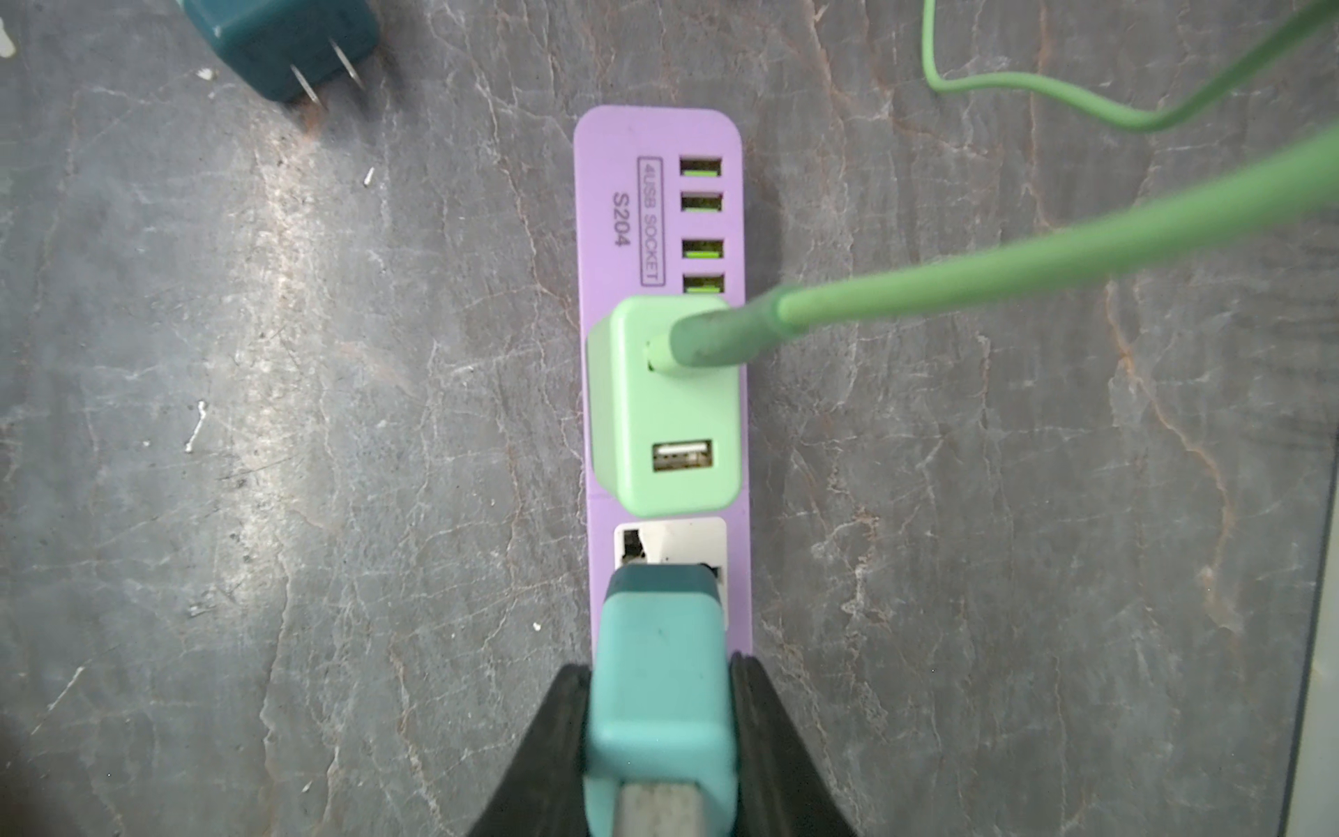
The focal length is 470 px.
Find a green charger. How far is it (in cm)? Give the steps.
Pixel: (671, 405)
Endpoints: (660, 296), (669, 515)
Size in the image = sqrt((669 - 660)**2 + (515 - 296)**2) = 219 px
Physical size ~ 3.9 cm
Distance = focal length * physical size / size in the image = 470 * 3.9 / 219 = 8.4 cm
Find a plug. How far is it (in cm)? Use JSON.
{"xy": [660, 653], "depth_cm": 8.6}
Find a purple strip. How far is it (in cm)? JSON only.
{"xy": [601, 217], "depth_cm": 13.2}
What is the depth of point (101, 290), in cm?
14.2
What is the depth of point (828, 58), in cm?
17.1
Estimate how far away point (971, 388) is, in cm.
18.4
